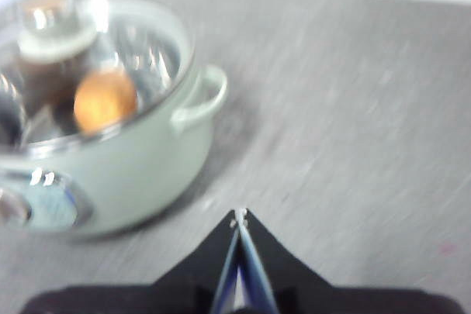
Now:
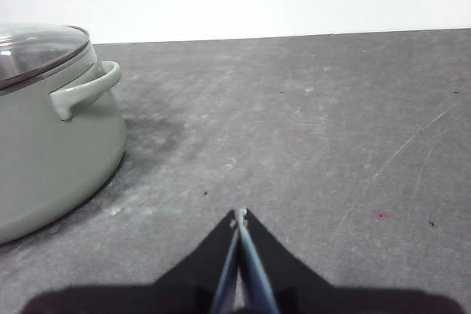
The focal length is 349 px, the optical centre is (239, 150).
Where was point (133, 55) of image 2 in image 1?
out of view
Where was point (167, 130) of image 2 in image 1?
[244, 111]
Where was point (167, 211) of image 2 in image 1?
[254, 210]
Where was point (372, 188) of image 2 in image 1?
[445, 214]
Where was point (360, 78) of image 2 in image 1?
[442, 66]
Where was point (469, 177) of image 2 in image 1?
out of view
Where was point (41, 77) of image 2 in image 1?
[161, 104]
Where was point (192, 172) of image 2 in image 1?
[272, 169]
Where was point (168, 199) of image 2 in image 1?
[254, 198]
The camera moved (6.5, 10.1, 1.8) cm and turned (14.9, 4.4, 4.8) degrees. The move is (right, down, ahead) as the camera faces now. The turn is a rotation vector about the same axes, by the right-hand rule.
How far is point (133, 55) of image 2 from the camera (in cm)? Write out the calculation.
Same point in image 1: out of view, so can't triangulate
Depth by eye ≈ 77.9 cm
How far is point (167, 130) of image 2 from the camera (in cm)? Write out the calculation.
Same point in image 1: (244, 111)
Lens distortion: small
Without the rotation = (244, 111) rotated by (-14.9, -4.4, -4.8) degrees = (218, 203)
Disparity in y = 203 - 130 = 73 px
Pixels from centre = 203 - 150 = 53 px
Depth = (focal length * move down - pixels from centre * move ahead) / disparity = (349 * 10.1 - 53 * 1.8) / 73 = (3524.9 - 95.4) / 73 = 3429.5 / 73 = 47.0 cm
